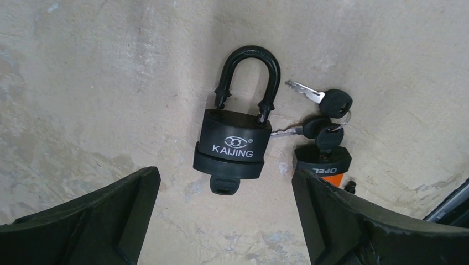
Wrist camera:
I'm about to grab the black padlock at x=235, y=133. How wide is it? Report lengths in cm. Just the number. 5.2
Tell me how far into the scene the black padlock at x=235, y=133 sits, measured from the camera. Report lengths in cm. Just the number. 17.6
